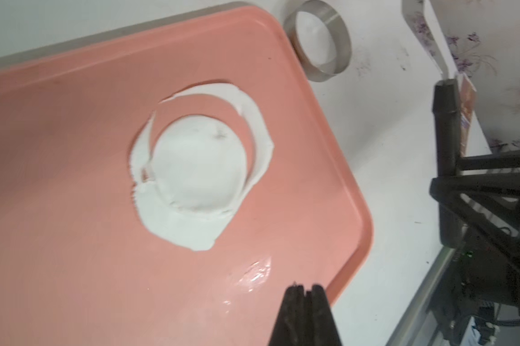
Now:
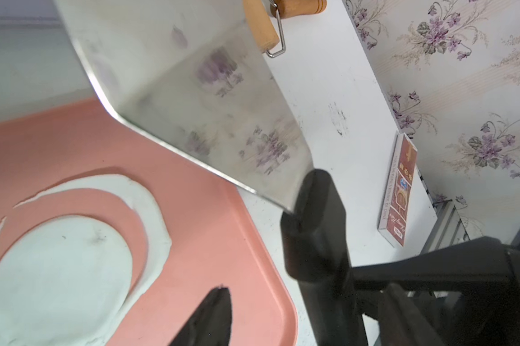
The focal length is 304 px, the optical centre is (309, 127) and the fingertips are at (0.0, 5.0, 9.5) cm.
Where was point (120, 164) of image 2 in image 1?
[229, 77]
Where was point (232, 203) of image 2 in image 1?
[316, 119]
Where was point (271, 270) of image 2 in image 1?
[350, 180]
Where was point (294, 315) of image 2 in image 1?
[370, 221]
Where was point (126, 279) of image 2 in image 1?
[242, 170]
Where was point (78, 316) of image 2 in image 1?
[213, 192]
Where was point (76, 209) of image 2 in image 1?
[202, 111]
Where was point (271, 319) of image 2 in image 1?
[351, 221]
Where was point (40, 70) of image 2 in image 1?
out of view
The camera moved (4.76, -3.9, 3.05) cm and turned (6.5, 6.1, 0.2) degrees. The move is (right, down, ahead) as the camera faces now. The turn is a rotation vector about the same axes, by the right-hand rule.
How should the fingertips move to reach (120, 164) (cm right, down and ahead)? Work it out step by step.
In image 1: (229, 77)
Lens distortion: small
Corrected for the turn = (229, 77) rotated by (-6.5, -6.1, -0.2) degrees = (194, 111)
Shift in x = 194 - 120 = 74 px
Pixels from centre = 194 - 309 = -115 px
Depth = (focal length * move right - pixels from centre * move ahead) / shift = (304 * 4.76 - (-115) * 3.05) / 74 = (1447.04 - (-350.75)) / 74 = 1797.79 / 74 = 24.3 cm
Right of the camera ≈ -15.2 cm
Down from the camera ≈ 2.8 cm
From the fingertips = (right, down, depth) - fingertips = (-15.2, 2.8, 24.3) - (0.0, 5.0, 9.5) = (-15.2, -2.2, 14.8) cm
Between the fingers? no
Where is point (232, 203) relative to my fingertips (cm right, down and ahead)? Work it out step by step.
In image 1: (316, 119)
Lens distortion: small
Corrected for the turn = (316, 119) rotated by (-6.5, -6.1, -0.2) degrees = (284, 154)
Shift in x = 284 - 232 = 52 px
Pixels from centre = 284 - 309 = -25 px
Depth = (focal length * move right - pixels from centre * move ahead) / shift = (304 * 4.76 - (-25) * 3.05) / 52 = (1447.04 - (-76.25)) / 52 = 1523.29 / 52 = 29.3 cm
Right of the camera ≈ -7.5 cm
Down from the camera ≈ 6.9 cm
From the fingertips = (right, down, depth) - fingertips = (-7.5, 6.9, 29.3) - (0.0, 5.0, 9.5) = (-7.5, 1.9, 19.8) cm
Between the fingers? no
